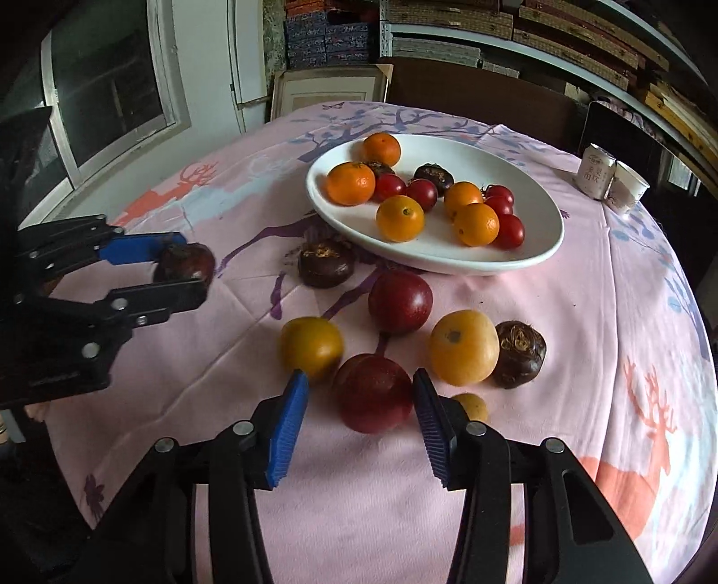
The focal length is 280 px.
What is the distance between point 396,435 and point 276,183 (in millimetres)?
300

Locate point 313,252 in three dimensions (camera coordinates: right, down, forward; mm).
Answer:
(-34, -38, 195)

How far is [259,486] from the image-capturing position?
6.4 cm

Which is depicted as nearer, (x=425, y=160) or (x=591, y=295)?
(x=591, y=295)

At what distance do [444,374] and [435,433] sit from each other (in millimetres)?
60

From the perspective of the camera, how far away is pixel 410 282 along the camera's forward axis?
0.16m

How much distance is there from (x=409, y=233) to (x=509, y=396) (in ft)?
0.44

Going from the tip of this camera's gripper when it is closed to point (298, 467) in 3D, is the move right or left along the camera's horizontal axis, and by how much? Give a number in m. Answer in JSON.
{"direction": "left", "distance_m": 0.033}

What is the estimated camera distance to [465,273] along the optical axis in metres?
0.18

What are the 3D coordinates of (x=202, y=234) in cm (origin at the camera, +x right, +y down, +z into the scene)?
(-16.5, -7.4, 24.6)

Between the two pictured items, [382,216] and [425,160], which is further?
[425,160]

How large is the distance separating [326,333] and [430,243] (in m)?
0.13

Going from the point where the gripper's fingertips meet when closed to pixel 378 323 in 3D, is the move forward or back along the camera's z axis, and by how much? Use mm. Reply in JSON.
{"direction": "forward", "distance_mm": 32}

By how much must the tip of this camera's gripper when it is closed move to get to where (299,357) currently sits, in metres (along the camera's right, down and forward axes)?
(-0.033, -0.010, 0.008)

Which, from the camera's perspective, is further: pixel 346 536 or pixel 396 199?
pixel 396 199

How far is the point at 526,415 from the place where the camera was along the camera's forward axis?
0.14m

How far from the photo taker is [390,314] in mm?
154

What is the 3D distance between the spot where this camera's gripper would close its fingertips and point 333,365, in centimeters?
2.2

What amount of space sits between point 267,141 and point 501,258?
0.42m

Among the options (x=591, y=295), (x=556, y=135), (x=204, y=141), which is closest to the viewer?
(x=591, y=295)

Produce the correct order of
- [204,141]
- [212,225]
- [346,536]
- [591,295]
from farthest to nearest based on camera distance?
[204,141] > [212,225] > [591,295] > [346,536]

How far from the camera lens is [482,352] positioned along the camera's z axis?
130 millimetres

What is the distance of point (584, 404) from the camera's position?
13.3 cm

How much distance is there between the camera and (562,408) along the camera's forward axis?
0.439 ft

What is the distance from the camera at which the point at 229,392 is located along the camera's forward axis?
148mm

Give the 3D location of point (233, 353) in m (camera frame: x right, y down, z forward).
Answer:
(-0.083, 0.031, 0.164)

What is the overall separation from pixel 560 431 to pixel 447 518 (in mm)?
88
